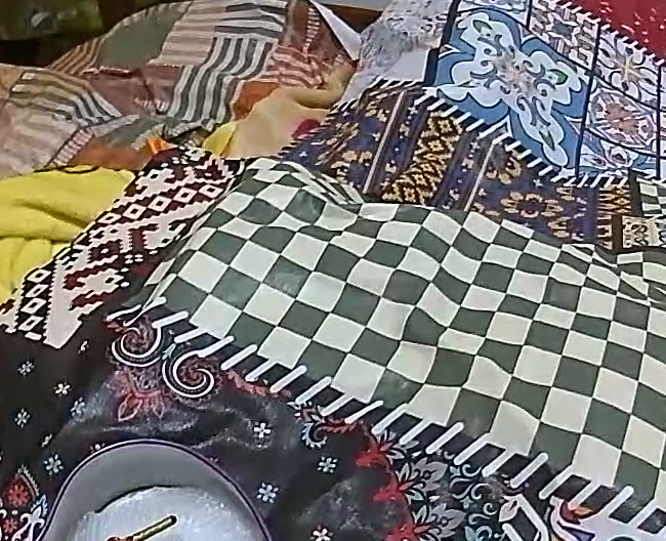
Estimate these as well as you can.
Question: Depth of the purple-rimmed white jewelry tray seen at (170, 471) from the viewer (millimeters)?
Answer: 168

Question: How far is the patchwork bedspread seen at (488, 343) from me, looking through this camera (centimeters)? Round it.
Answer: 22

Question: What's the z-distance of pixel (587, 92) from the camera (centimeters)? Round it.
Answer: 49

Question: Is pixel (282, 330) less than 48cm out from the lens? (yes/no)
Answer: Yes

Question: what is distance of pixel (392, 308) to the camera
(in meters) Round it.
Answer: 0.24

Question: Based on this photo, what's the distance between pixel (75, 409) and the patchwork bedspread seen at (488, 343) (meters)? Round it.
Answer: 0.15

